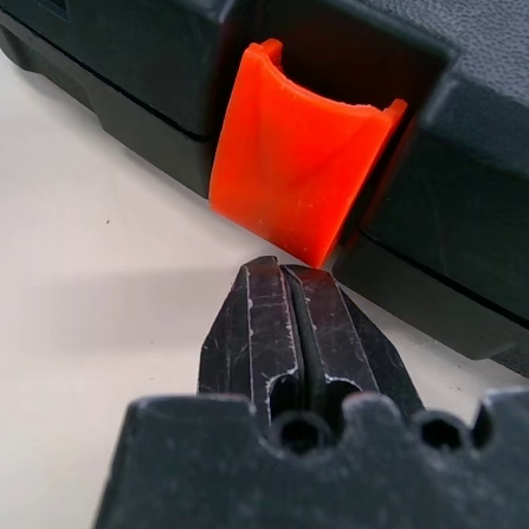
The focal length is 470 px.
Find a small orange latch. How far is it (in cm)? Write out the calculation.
Pixel: (298, 154)
Edge pixels: (223, 116), (362, 185)
Size in the image = √((362 − 223)² + (185 − 116)²) = 155 px
Physical size ≈ 2.6 cm
Depth = focal length × physical size ÷ size in the image = 470 × 2.6 ÷ 155 = 7.9 cm
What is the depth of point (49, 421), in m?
0.099
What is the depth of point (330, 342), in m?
0.065
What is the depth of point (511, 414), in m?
0.048
